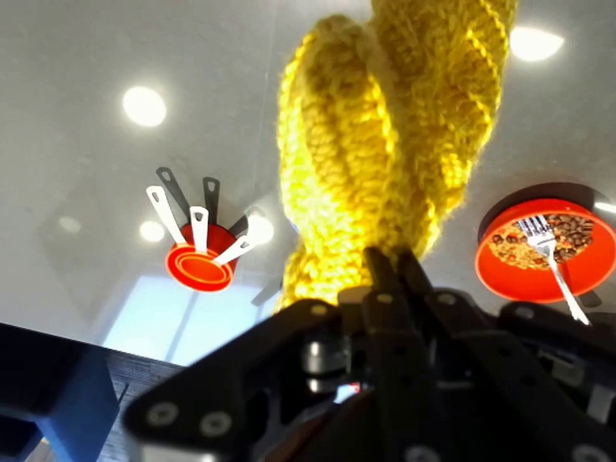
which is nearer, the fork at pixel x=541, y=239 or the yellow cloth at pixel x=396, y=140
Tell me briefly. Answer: The yellow cloth is in front.
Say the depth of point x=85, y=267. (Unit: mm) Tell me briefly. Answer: Roughly 693 millimeters from the viewpoint.
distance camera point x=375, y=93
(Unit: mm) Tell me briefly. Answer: It's 169 millimeters away.
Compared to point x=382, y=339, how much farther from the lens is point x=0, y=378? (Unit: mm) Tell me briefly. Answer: It's 1652 millimeters deeper.
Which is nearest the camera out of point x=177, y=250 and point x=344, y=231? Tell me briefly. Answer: That would be point x=344, y=231.
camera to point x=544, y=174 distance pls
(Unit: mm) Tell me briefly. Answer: The camera is 487 millimeters from point x=544, y=174.
